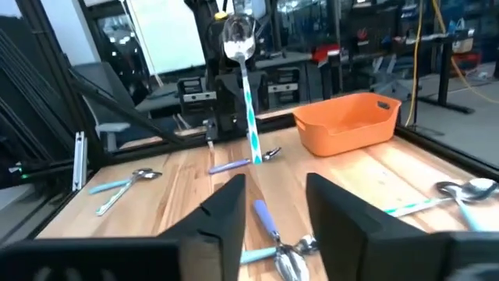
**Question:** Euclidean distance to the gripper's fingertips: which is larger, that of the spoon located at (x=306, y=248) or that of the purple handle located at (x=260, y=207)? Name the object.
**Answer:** purple handle

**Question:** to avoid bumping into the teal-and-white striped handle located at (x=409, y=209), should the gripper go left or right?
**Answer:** left

